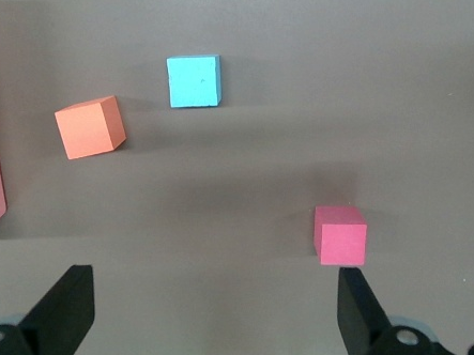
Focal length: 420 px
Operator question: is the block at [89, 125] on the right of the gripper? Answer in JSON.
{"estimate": false}
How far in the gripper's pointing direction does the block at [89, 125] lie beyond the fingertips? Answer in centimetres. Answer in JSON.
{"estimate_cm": 35}
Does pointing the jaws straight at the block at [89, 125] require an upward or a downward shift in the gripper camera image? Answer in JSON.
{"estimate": "up"}
